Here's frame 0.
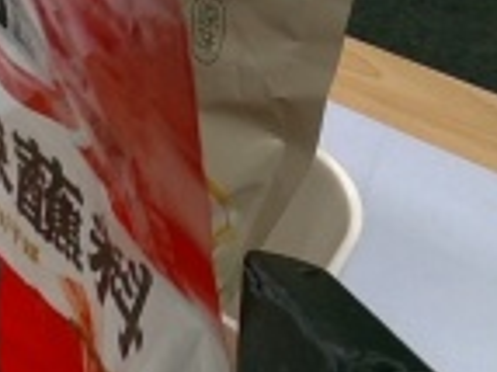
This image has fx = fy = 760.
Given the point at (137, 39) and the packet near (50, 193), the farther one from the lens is the packet near (50, 193).
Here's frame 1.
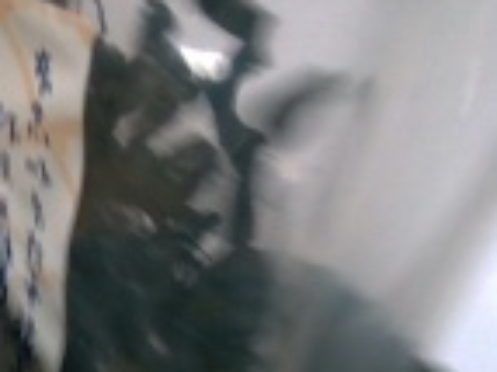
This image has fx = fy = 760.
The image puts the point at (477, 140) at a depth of 31.4 cm.
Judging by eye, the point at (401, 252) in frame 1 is 28.5 cm from the camera.
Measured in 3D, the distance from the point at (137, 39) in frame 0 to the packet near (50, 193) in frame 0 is 5.7 cm.
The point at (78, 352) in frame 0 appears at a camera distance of 17.8 cm.
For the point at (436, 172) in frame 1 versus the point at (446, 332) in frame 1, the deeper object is the point at (436, 172) in frame 1.
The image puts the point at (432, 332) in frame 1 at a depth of 26.1 cm.
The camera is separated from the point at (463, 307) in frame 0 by 30.5 cm.
